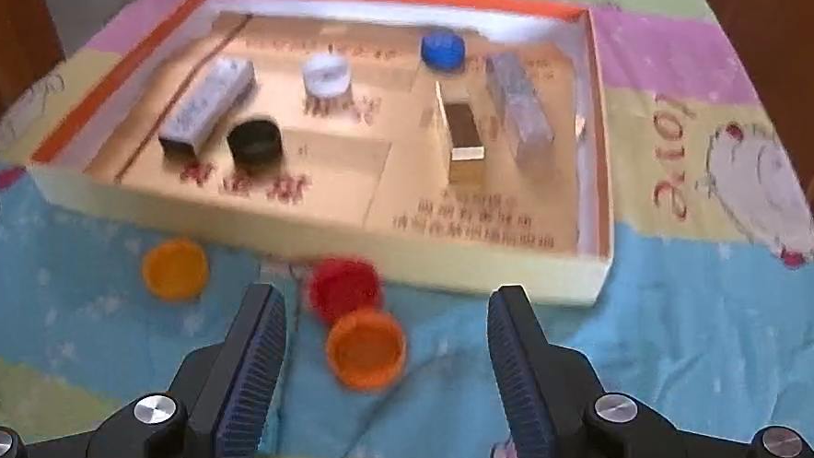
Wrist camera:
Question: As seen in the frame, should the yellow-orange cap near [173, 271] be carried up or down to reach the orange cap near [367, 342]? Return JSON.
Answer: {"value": "down"}

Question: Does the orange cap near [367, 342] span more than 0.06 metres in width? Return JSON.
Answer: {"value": false}

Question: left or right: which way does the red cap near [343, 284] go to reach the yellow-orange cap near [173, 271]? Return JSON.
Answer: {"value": "left"}

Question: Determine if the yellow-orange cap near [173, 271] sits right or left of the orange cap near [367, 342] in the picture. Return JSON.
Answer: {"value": "left"}

